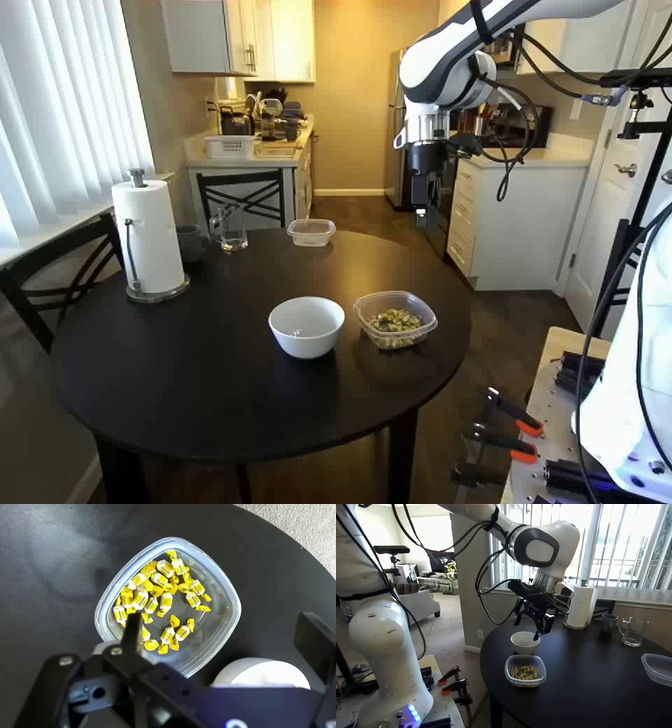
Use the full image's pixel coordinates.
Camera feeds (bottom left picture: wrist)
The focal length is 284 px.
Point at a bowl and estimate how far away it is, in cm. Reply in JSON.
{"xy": [233, 671], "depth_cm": 43.3}
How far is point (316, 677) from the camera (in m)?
0.517
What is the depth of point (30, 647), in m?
0.408
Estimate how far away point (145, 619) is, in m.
0.411
